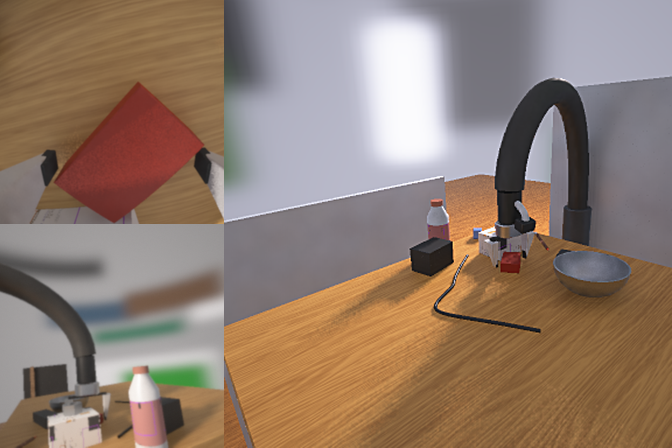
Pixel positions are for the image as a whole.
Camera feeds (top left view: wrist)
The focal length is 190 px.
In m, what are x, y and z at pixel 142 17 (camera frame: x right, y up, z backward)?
(0.015, 0.049, -0.091)

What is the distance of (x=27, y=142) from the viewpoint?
114mm

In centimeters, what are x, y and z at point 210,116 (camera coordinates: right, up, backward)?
(5.7, -0.3, -10.1)

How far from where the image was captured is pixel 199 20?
0.290 feet

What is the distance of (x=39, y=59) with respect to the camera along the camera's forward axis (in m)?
0.101

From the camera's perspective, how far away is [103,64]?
0.099m

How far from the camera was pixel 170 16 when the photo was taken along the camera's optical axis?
3.53 inches

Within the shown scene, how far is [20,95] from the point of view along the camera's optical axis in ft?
0.352

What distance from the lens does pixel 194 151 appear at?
0.083 metres

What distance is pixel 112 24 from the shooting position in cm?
9.3

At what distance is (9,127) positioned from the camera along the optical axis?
0.371ft
